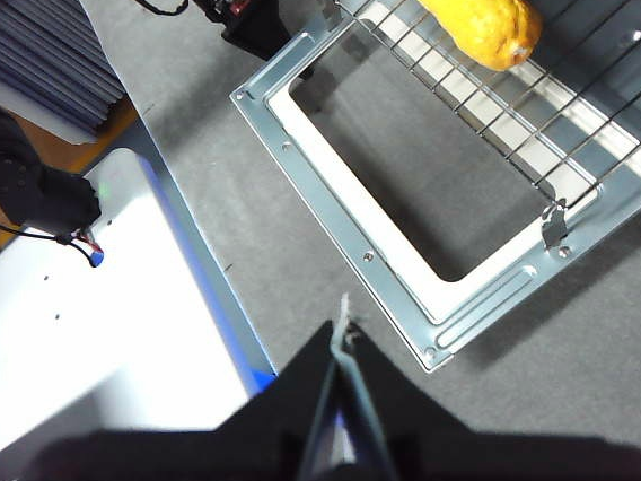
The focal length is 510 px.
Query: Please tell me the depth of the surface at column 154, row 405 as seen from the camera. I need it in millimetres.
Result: 434
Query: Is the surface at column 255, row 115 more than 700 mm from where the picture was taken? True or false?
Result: False.
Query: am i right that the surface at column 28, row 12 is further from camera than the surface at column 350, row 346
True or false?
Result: True.
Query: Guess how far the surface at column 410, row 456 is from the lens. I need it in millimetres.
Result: 62
